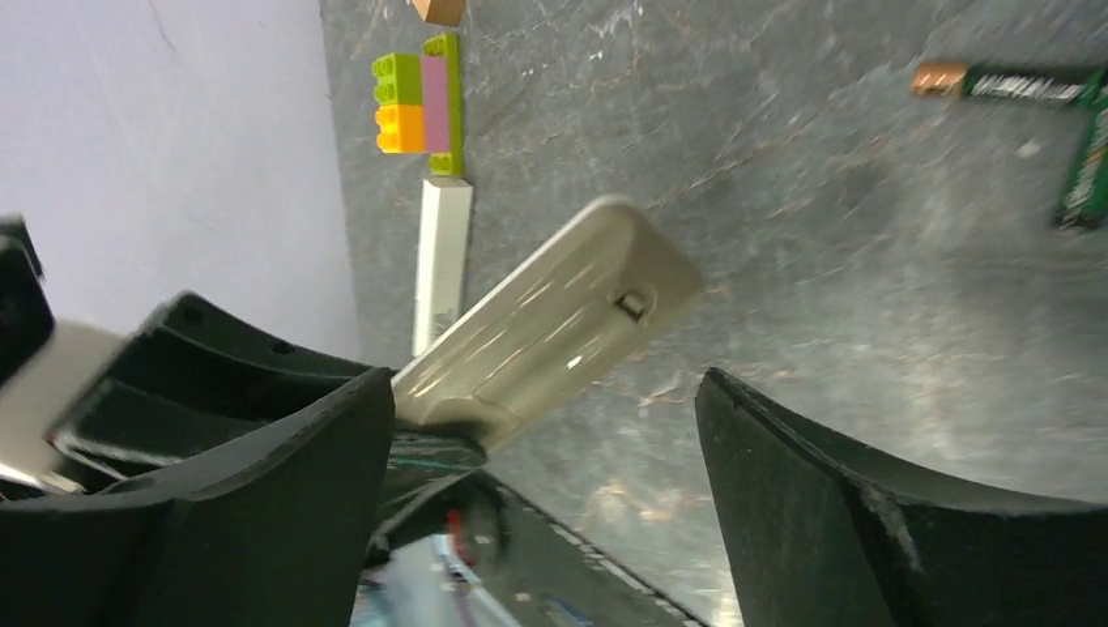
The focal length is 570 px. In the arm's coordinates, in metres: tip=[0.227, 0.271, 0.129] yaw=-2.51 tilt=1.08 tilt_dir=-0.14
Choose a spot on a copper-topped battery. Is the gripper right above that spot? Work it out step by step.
Copper-topped battery: at (940, 77)
Going straight down, the gripper lands at: (796, 316)
Gap right in the image ≈ 0.043 m
Gap up in the image ≈ 0.081 m
Image right, in the arm's axes = (cos(yaw), sin(yaw)) = (cos(-2.51), sin(-2.51)) = (-0.807, -0.590)
Image up, in the arm's axes = (-sin(yaw), cos(yaw)) = (0.590, -0.807)
Move = gap right * image right + gap up * image up = 0.043 * (-0.807, -0.590) + 0.081 * (0.590, -0.807) = (0.013, -0.091) m
Goal = tip + move = (0.227, 0.271) + (0.013, -0.091) = (0.240, 0.180) m
Length of the move = sqrt(0.013^2 + (-0.091)^2) = 0.092 m
Lined up (within 0.02 m)? 0.092 >= 0.02, so no
